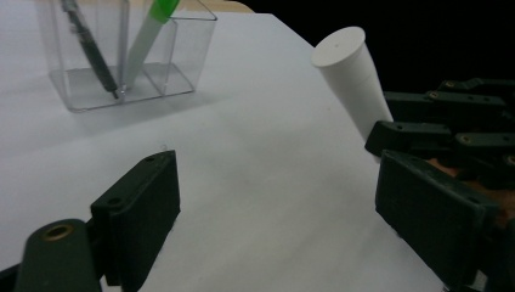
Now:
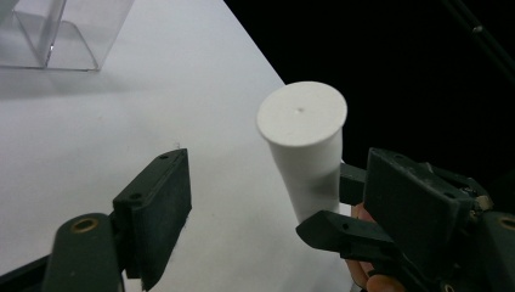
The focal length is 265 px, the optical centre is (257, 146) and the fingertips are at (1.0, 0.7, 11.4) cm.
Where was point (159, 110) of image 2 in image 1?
[242, 110]
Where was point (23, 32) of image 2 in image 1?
[146, 76]
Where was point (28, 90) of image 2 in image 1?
[156, 113]
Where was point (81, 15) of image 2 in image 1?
[179, 55]
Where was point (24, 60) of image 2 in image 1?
[150, 93]
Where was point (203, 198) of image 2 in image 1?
[283, 169]
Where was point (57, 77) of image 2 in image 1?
[171, 100]
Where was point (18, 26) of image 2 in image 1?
[143, 72]
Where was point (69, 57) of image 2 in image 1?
[174, 86]
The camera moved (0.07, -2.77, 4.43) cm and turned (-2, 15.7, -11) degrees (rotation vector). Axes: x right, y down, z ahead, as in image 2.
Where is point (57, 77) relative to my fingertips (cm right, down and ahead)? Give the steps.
Match in image 1: (171, 100)
Lens distortion: small
Without the rotation = (171, 100) rotated by (2, -15.7, 11) degrees = (93, 58)
Disparity in x = 93 - 57 = 36 px
Pixels from centre = 93 - 257 = -164 px
Depth = (focal length × move right - pixels from centre × move ahead) / disparity = (265 × 0.07 - (-164) × 4.43) / 36 = (18.55 - (-726.52)) / 36 = 745.07 / 36 = 20.7 cm
Right of the camera ≈ -15.8 cm
Down from the camera ≈ -5.5 cm
Offset = (right, down, depth) - fingertips = (-15.8, -5.5, 20.7) - (1.0, 0.7, 11.4) = (-16.8, -6.2, 9.3) cm
Between the fingers? no
